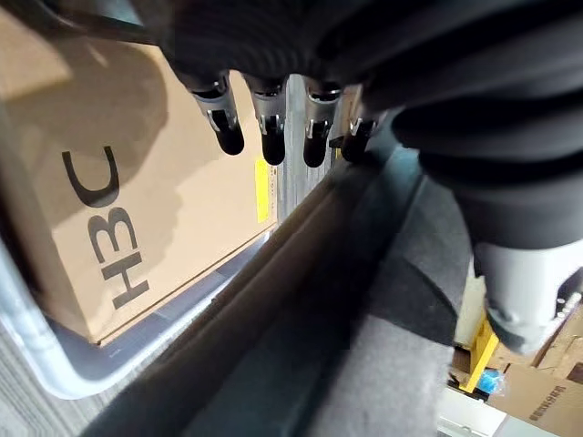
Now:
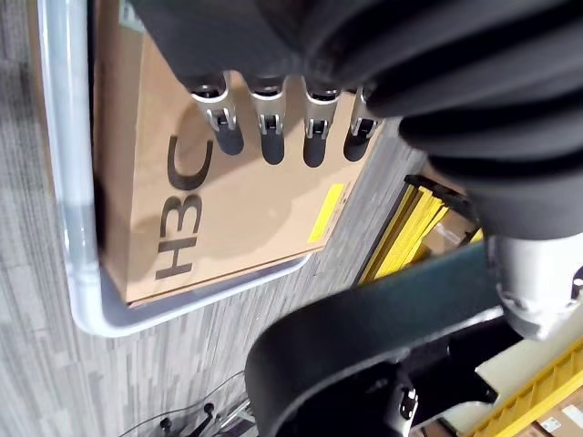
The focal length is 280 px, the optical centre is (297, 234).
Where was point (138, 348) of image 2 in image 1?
hidden
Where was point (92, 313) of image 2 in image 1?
[64, 377]
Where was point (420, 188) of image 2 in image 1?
hidden
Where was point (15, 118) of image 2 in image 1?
out of view
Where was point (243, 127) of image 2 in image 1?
[136, 122]
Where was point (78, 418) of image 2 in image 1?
out of view
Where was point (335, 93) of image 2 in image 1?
on the gripper
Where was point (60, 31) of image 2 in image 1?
out of view
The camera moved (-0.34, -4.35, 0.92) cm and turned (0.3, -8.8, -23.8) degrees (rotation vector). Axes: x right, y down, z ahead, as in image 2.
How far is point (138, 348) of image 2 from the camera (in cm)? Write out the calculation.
In image 1: hidden, so can't triangulate
Estimated depth ≈ 118.2 cm
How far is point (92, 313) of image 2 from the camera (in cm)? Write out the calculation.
In image 1: (64, 377)
Lens distortion: small
With the camera's turn undone = (64, 377) rotated by (-0.3, 8.8, 23.8) degrees = (96, 276)
Disparity in y = 276 − 313 = -37 px
Pixels from centre = 276 − 234 = 42 px
Depth = (focal length × move down − pixels from centre × move ahead) / disparity = (280 × (-4.35) − 42 × 0.92) / (-37) = (-1218 − 38.64) / (-37) = -1256.64 / (-37) = 34.0 cm
